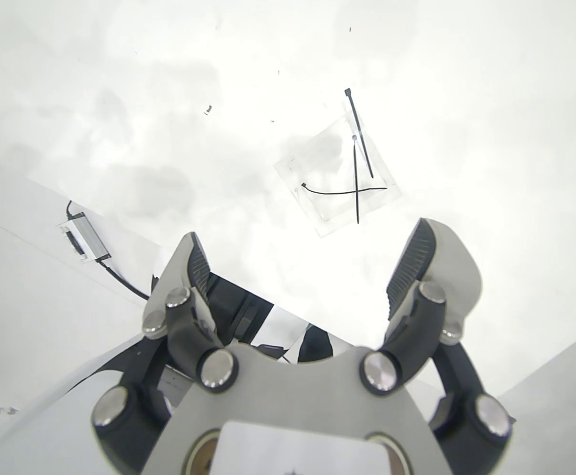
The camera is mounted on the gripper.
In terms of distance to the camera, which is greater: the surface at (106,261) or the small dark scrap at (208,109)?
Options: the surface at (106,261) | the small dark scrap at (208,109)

the surface at (106,261)

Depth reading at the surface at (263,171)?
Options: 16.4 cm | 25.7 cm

25.7 cm

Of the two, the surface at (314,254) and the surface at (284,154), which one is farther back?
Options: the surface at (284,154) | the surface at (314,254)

the surface at (314,254)

